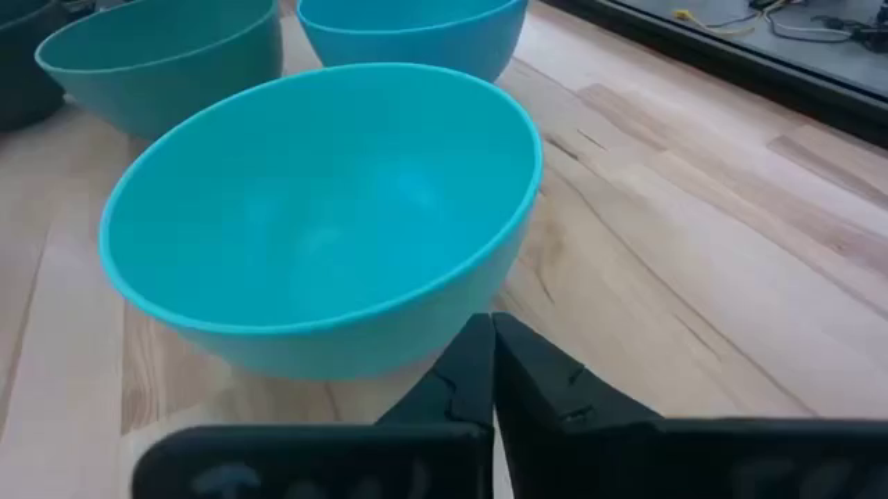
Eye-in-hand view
The black bowl @ x=32, y=92 sits 343 mm from the camera.
In this image, the depth of the teal bowl @ x=199, y=63 is roughly 253 mm.
The width of the blue bowl @ x=315, y=216 is 133 mm.
From where the picture was taken, the blue bowl @ x=315, y=216 is about 220 mm away.
